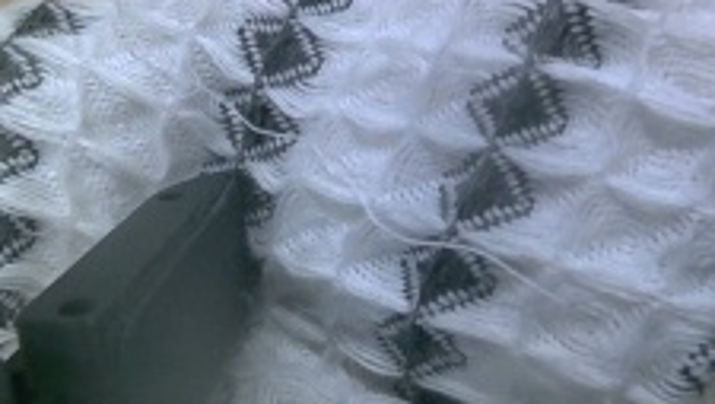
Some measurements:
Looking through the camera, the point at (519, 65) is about 0.08 m away.
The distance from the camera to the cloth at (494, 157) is 0.08 m.
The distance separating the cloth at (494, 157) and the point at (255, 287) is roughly 0.03 m.
